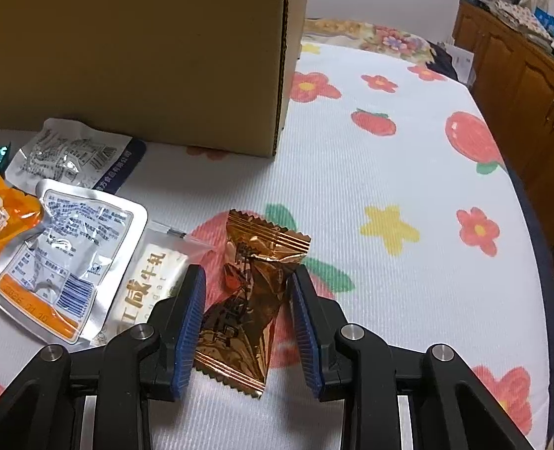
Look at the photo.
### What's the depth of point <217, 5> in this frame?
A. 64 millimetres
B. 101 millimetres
B. 101 millimetres

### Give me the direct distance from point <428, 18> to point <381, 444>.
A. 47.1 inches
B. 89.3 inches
B. 89.3 inches

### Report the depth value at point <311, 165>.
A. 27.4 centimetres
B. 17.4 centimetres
B. 17.4 centimetres

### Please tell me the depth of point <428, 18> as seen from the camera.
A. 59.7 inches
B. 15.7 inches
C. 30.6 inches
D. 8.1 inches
A. 59.7 inches

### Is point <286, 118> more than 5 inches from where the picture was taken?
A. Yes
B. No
A. Yes

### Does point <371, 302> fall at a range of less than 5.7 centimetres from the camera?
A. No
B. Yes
A. No

